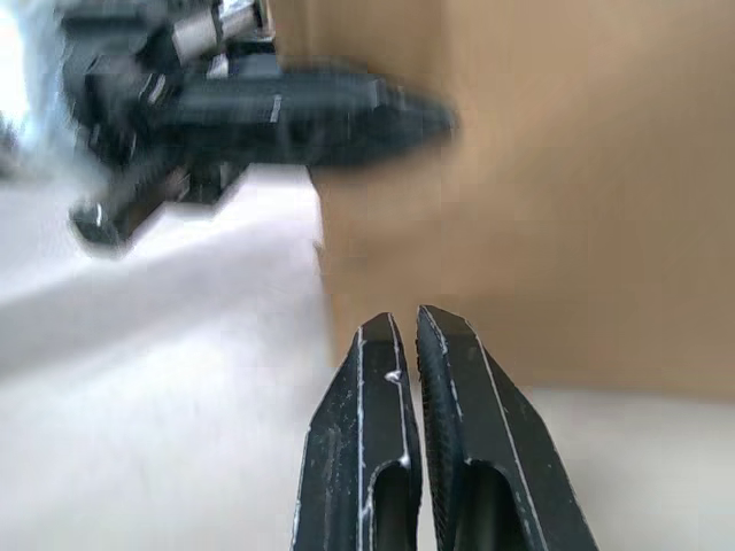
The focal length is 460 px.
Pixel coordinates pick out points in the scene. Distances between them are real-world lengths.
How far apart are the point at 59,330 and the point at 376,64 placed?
0.200 m

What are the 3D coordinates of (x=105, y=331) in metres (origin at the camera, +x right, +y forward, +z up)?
(-0.123, 0.216, -0.026)

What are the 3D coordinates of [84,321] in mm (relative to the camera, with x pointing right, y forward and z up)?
(-137, 221, -22)

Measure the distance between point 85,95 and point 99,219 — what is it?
0.121 ft

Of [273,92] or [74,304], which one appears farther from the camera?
[74,304]

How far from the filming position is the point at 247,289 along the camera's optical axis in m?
0.221

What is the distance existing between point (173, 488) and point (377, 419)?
122mm

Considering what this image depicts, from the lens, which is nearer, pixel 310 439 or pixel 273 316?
pixel 310 439

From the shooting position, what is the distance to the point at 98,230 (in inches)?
4.72

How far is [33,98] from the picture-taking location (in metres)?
0.127

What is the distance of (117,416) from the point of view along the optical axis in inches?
7.01

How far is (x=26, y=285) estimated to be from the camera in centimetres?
24.4

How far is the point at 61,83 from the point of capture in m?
0.124

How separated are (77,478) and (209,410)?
1.97 inches

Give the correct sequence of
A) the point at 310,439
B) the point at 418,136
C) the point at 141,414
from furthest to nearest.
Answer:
1. the point at 141,414
2. the point at 418,136
3. the point at 310,439

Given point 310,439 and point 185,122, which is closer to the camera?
point 310,439

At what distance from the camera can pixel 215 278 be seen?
230 millimetres

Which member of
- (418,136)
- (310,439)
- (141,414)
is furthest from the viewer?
(141,414)

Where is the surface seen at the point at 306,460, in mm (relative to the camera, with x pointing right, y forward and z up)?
(-8, 63, -26)

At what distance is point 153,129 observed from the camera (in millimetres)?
126

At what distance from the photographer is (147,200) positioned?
0.132 m

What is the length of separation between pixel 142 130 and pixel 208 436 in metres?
0.108

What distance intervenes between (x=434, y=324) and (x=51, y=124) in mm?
123
